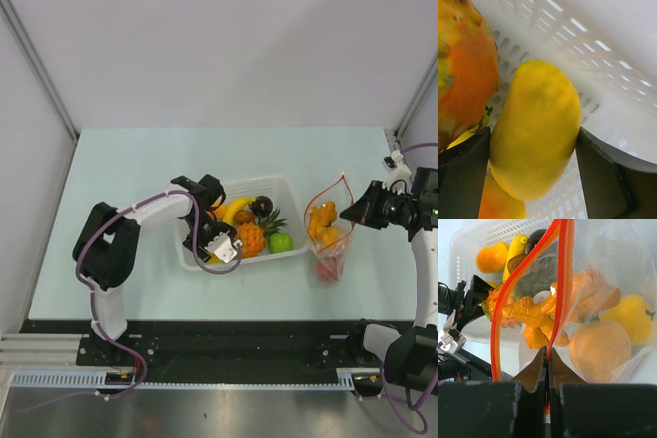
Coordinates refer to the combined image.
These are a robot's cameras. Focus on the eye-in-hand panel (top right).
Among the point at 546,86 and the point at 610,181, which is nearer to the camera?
the point at 610,181

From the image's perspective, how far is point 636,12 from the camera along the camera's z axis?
0.458ft

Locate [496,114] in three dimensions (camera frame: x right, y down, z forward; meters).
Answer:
(-0.049, 0.005, 0.166)

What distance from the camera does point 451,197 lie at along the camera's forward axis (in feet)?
0.241

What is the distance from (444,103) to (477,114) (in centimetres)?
3.2

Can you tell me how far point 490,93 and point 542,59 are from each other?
54 millimetres

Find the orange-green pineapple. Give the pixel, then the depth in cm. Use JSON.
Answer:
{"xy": [438, 77], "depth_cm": 7.0}

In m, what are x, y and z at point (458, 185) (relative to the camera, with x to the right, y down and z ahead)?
(-0.042, 0.036, 0.080)

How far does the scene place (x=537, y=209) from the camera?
0.185 meters

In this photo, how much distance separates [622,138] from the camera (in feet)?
0.579

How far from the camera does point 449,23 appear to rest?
0.072 metres

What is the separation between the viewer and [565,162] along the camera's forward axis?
0.129m

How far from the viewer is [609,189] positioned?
8.2 cm

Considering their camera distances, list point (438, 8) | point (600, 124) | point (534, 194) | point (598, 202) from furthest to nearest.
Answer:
point (600, 124) → point (534, 194) → point (598, 202) → point (438, 8)

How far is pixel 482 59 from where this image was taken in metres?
0.094

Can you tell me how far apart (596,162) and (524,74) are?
6.6cm

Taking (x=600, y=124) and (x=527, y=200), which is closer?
(x=527, y=200)

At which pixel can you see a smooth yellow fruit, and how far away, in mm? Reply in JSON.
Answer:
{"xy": [534, 132], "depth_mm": 112}

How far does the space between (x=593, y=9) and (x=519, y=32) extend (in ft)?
0.195
